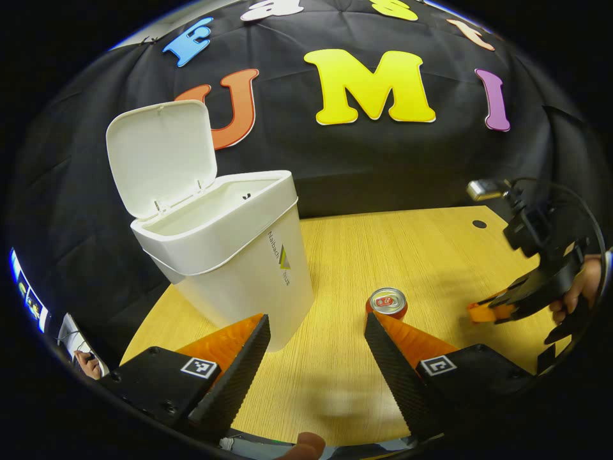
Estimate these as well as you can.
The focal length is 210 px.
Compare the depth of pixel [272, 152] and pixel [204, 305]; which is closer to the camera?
Pixel [204, 305]
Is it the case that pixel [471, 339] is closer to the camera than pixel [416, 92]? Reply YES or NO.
YES
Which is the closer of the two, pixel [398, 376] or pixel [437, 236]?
Pixel [398, 376]
